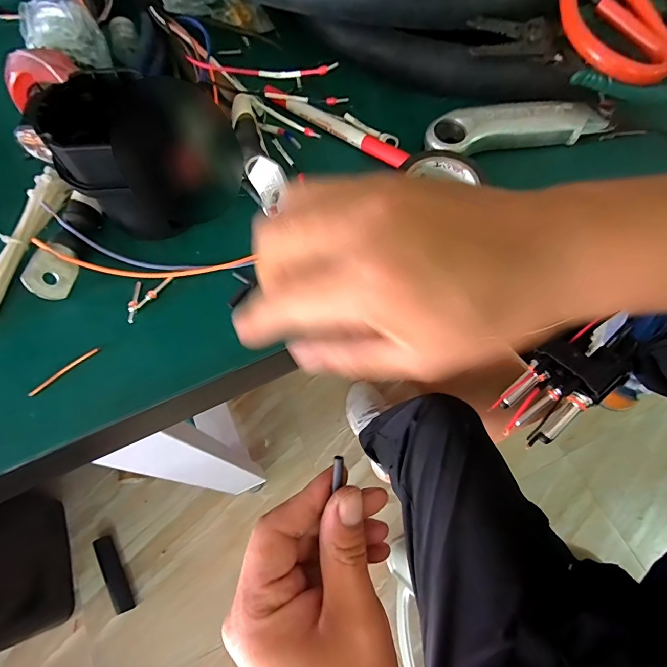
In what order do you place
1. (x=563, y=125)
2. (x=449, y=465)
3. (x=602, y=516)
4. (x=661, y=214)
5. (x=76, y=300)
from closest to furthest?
(x=661, y=214) < (x=76, y=300) < (x=563, y=125) < (x=449, y=465) < (x=602, y=516)

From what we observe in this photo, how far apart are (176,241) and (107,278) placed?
5.0 centimetres

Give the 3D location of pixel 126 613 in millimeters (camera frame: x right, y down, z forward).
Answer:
(-463, 635, 868)

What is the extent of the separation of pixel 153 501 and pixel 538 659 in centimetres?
91.4

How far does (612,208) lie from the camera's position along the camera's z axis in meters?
0.139

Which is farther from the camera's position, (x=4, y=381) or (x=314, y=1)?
(x=314, y=1)

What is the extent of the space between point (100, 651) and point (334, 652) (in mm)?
1013

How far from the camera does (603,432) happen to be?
3.225 ft

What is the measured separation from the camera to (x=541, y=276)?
0.135 m

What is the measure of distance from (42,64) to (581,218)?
1.115ft

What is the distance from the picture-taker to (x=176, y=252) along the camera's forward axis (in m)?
0.274

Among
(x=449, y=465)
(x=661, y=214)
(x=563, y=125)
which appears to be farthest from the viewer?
(x=449, y=465)

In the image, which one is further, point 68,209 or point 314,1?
point 314,1

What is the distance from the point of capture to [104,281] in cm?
26.8

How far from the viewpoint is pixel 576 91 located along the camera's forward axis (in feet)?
0.988

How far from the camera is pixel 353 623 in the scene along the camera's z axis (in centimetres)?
15.9

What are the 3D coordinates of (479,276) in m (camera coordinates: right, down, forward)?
(0.048, -0.018, 0.128)

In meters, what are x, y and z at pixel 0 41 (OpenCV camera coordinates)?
(-0.300, -0.261, 0.394)

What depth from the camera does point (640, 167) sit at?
31.6 centimetres

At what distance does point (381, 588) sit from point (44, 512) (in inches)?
31.98

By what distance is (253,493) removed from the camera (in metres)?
0.975

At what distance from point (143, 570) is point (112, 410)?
0.909 meters
